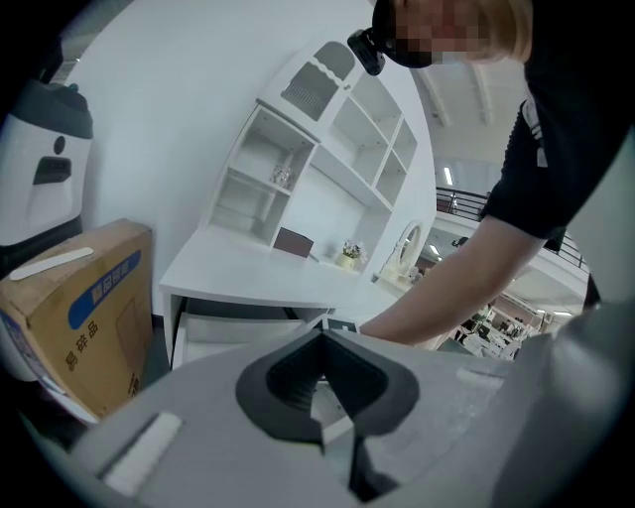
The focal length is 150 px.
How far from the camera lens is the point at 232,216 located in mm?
663

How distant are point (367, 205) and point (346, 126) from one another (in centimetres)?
56.1

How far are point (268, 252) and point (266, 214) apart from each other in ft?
0.944

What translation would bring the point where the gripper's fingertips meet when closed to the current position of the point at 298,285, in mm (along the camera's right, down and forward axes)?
(-68, 28, 300)

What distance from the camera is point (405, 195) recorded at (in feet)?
4.466

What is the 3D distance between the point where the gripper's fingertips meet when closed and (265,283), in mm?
261

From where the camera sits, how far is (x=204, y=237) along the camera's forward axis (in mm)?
397

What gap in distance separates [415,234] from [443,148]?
4.136 m

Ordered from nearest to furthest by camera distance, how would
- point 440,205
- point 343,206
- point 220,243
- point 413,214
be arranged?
point 220,243
point 343,206
point 413,214
point 440,205

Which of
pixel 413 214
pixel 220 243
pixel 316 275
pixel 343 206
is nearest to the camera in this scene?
pixel 220 243

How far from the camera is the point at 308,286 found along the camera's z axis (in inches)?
17.06

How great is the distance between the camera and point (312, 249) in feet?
3.224

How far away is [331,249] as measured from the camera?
3.559 ft

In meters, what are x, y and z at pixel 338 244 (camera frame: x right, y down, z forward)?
(0.143, -0.085, 1.107)

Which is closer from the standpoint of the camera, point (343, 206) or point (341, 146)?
point (341, 146)

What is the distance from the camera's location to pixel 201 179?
1.674 feet

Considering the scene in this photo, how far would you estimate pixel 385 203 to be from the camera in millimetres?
889

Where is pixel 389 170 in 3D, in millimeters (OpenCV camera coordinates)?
(514, -634, 960)

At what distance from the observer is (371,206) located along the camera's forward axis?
1058 mm

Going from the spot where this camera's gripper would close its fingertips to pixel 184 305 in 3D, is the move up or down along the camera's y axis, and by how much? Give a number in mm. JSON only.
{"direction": "down", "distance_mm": 87}

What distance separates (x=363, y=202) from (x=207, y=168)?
0.981m

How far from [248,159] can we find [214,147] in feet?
0.537

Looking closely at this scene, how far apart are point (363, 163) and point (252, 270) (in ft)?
2.971

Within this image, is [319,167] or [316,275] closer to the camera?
[316,275]

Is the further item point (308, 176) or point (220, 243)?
point (308, 176)

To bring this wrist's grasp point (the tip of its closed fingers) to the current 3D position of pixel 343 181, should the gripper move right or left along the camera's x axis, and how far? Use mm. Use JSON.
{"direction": "right", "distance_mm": 134}

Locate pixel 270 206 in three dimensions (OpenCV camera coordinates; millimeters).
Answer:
(-254, -254, 733)
